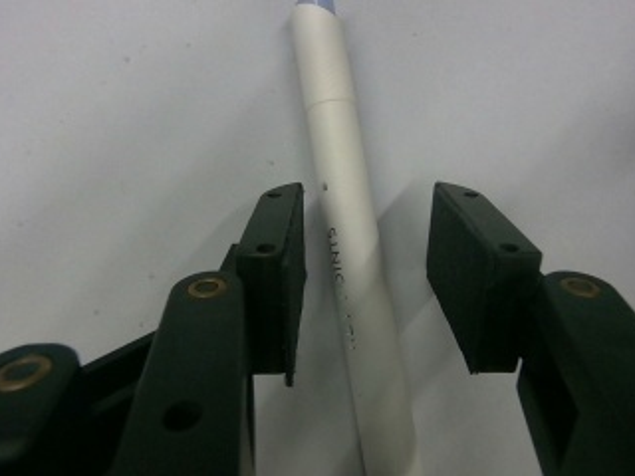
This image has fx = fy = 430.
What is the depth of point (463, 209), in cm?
8.6
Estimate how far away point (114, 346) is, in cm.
11.0
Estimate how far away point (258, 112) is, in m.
0.117
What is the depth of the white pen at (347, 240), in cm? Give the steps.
Actual span ≈ 1.1 cm
Endpoints: (331, 243), (378, 235)
Span in pixels = √((378 − 331)² + (243 − 235)²) = 48 px
Distance = focal length × actual span / span in pixels = 430 × 1.1 / 48 = 9.9 cm
